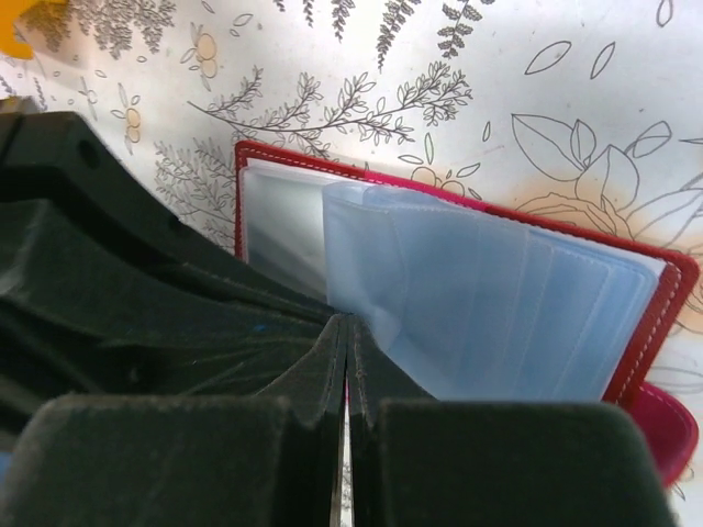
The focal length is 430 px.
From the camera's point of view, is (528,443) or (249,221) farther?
(249,221)

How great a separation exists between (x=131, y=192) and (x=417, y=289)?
9.3cm

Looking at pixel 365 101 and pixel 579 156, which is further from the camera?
pixel 365 101

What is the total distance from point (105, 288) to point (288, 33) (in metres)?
0.109

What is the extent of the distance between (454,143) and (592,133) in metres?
0.039

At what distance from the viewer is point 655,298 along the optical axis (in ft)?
0.394

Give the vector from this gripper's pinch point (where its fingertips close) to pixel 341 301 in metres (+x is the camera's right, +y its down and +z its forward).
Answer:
(-0.003, -0.007, 0.013)

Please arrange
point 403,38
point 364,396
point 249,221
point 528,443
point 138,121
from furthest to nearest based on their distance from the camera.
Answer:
point 138,121
point 249,221
point 403,38
point 364,396
point 528,443

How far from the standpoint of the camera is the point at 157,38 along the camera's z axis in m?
0.183

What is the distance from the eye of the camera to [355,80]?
0.477 feet

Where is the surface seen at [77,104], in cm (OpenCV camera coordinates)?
(-14.5, -8.6, 22.5)

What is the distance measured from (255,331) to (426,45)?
10.2 cm

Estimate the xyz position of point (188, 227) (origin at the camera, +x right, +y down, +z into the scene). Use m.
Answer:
(-0.051, -0.012, 0.133)

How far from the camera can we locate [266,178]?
0.169m

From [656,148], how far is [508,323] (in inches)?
2.48

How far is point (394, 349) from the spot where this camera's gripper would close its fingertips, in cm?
2.3

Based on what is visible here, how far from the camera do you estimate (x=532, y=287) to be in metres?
0.131

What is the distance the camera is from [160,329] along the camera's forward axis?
0.356ft

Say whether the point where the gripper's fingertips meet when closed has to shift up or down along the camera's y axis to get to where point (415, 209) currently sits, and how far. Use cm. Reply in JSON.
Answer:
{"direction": "up", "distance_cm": 3.9}

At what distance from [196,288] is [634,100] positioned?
0.428ft

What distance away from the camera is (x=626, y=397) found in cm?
13.1

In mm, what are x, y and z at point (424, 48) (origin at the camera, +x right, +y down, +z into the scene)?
(22, -67, 131)

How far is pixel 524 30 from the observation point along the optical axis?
0.383 feet

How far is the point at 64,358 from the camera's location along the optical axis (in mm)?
99

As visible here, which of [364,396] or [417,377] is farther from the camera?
[417,377]

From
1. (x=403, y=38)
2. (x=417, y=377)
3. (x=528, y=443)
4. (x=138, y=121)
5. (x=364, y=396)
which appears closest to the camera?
(x=528, y=443)

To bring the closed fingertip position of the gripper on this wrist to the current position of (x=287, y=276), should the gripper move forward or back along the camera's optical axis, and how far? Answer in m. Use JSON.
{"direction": "forward", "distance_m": 0.031}
